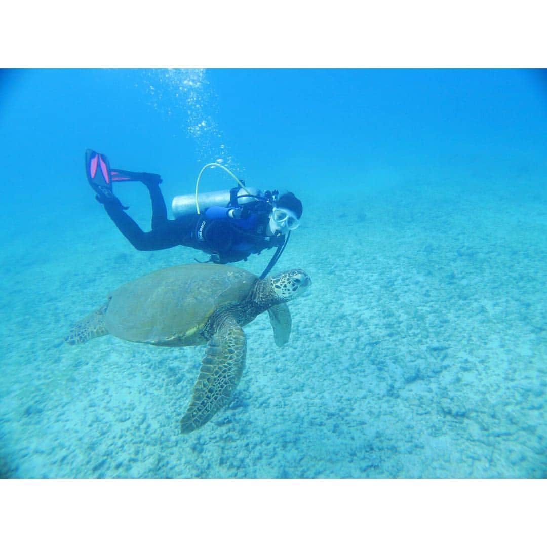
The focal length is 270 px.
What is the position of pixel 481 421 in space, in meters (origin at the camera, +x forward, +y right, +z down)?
(2.86, 2.25, 1.60)

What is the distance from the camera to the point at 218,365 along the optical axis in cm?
286

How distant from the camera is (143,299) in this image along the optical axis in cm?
342

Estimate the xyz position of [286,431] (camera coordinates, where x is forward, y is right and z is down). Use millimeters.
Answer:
(2916, 142, 1734)

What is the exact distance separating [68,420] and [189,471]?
5.96ft

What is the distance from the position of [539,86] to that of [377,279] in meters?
5.60

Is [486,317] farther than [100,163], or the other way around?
[100,163]

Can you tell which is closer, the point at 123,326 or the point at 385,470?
the point at 385,470

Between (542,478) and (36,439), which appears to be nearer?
(542,478)

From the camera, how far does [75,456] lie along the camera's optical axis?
111 inches

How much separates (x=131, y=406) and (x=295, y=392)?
82.1 inches

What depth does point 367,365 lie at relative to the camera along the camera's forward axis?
12.1ft

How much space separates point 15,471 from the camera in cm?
269

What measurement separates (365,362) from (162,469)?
8.95 ft

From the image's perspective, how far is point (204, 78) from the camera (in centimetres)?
6856

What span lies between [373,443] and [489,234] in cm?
798

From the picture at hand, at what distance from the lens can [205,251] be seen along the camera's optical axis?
4.53m

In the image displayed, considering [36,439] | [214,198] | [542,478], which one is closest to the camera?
[542,478]

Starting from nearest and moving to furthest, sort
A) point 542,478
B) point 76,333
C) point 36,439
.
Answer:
1. point 542,478
2. point 36,439
3. point 76,333

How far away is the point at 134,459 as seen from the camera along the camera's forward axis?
2.76m

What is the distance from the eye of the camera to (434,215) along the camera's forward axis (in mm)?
10289

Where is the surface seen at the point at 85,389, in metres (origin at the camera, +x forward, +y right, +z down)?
(3.73, -2.64, 1.63)

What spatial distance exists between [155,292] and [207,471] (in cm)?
208
